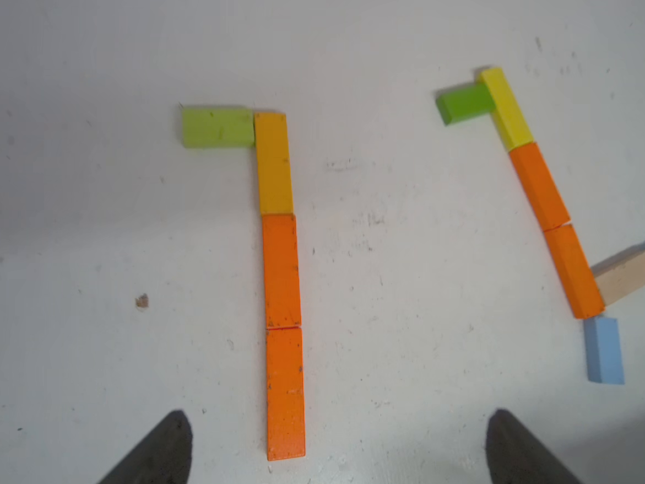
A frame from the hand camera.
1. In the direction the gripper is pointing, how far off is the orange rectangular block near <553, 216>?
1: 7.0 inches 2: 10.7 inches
2
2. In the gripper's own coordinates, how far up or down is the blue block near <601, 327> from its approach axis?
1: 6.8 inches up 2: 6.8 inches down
2
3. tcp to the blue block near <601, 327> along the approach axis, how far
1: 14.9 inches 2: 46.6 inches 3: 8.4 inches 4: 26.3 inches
3
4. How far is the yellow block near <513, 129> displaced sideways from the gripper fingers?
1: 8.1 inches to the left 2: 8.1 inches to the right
2
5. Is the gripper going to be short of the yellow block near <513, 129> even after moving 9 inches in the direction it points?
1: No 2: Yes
2
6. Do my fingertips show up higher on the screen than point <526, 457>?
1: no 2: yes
2
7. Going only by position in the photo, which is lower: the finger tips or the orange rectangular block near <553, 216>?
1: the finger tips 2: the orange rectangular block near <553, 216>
1
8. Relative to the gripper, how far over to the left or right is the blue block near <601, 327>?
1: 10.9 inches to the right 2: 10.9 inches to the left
1
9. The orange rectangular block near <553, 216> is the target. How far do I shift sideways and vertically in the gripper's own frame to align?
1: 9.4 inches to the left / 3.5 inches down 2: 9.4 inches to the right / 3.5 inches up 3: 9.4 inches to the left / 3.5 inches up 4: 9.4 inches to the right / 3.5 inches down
4
